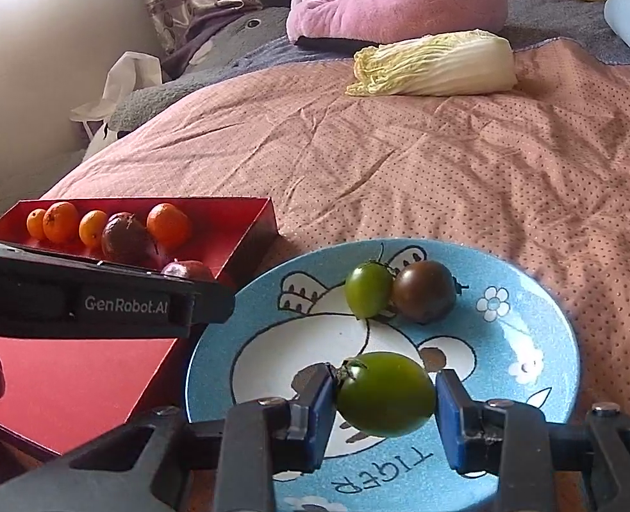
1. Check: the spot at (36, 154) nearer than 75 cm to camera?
nope
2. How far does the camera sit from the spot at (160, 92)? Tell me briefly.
The spot at (160, 92) lies at roughly 103.7 cm from the camera.
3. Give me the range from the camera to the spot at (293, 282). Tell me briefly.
From where the picture was taken, the spot at (293, 282) is about 31.3 cm away.
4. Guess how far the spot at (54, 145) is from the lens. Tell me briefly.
The spot at (54, 145) is at a depth of 135.3 cm.
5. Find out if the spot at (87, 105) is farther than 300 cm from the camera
nope
